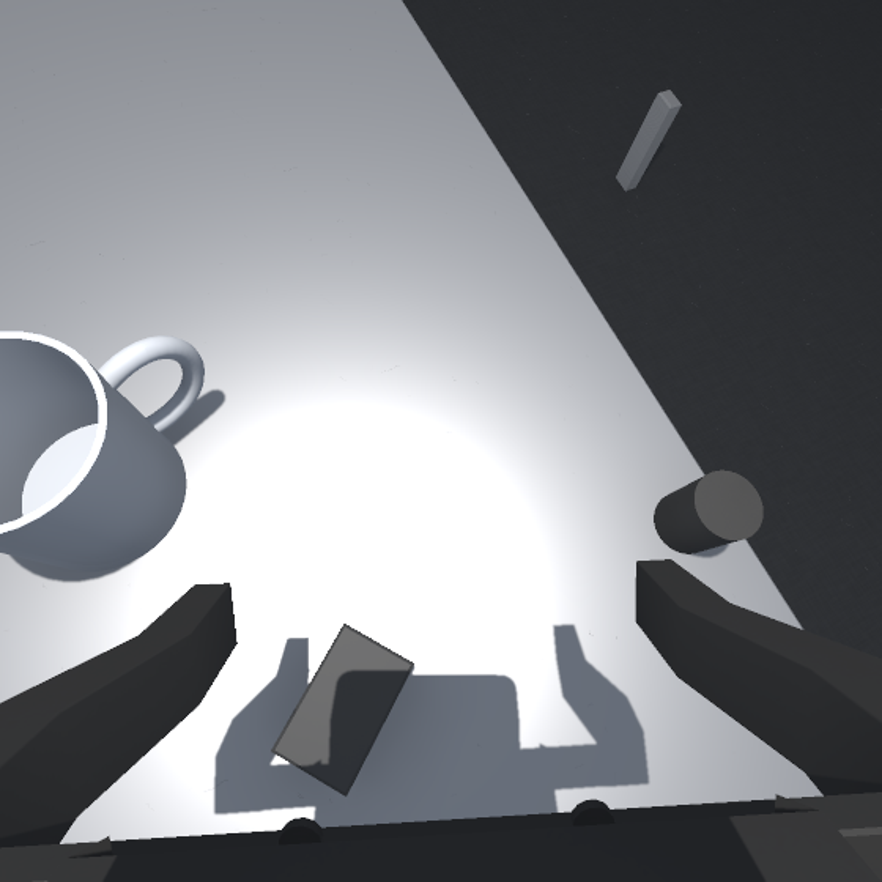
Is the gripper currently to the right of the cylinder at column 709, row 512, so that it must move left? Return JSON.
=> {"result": false}
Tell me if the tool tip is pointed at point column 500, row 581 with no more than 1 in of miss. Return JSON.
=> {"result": false}
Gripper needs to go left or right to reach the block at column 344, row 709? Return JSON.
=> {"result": "left"}
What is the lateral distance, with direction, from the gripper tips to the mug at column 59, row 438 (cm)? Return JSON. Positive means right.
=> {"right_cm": -18.8}
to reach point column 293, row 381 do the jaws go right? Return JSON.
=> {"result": false}
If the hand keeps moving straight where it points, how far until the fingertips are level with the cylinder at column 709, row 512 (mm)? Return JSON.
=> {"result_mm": 120}
